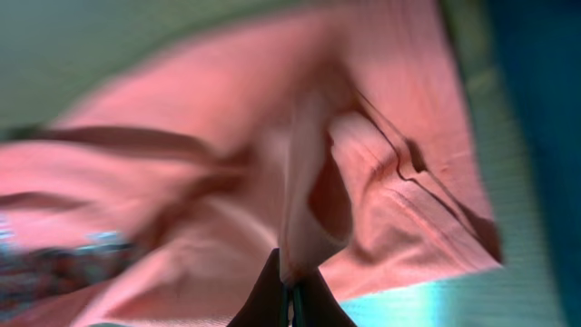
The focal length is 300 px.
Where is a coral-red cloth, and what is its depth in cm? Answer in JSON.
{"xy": [279, 137], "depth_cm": 20.6}
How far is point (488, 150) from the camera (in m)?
0.178
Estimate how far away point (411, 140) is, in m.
0.183
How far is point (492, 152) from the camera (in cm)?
17.8
